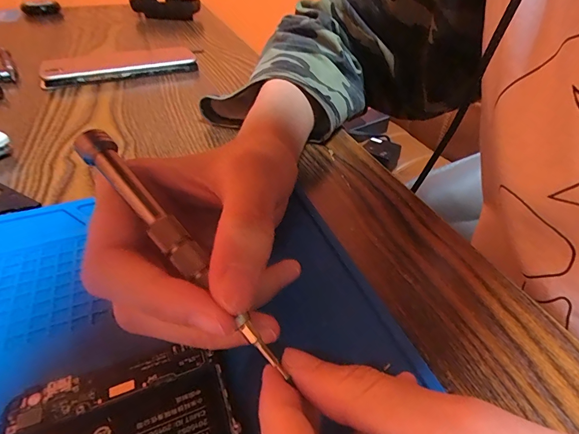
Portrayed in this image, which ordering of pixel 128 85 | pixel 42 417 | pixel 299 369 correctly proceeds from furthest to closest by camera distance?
pixel 128 85 → pixel 42 417 → pixel 299 369

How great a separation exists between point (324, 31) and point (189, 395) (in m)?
0.294

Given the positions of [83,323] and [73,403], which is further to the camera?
[83,323]

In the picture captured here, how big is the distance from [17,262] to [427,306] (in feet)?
0.666

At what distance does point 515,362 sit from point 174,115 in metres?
0.313

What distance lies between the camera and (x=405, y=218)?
224mm

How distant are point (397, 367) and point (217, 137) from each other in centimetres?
22.9

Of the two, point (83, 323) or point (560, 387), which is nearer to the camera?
point (560, 387)

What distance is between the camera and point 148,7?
650mm

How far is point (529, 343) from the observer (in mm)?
154

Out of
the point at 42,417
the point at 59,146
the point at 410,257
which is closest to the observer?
the point at 42,417

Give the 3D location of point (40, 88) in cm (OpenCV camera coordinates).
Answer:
(-24.1, -12.6, 39.0)

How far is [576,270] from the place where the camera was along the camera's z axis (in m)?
0.198

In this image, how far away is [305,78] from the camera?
0.278 metres

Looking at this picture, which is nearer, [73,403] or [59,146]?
[73,403]

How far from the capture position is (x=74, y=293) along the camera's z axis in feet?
0.606

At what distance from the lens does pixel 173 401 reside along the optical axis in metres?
0.138

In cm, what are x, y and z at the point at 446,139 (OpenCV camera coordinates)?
(11.3, -5.6, 26.0)

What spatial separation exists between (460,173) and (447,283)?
1.338 feet

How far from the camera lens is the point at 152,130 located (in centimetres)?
31.9

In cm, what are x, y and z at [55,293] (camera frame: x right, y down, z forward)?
(-10.7, 3.5, 18.4)

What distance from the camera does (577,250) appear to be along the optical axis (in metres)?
0.195

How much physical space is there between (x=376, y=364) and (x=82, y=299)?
0.135 m
